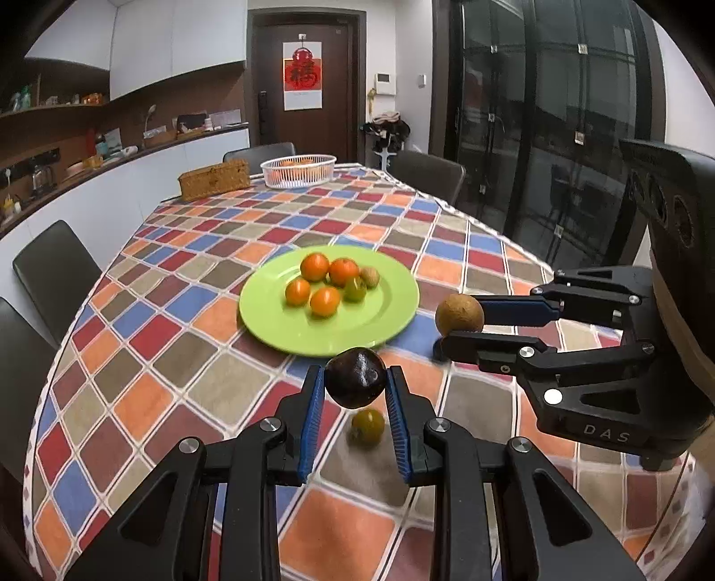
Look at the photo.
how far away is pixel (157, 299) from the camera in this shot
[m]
0.352 m
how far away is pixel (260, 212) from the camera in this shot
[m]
0.625 m
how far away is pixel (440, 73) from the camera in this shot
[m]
1.346 m
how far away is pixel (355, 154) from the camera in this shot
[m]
2.224 m
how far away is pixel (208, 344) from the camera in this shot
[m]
0.283 m
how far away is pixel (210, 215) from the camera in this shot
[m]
0.644 m
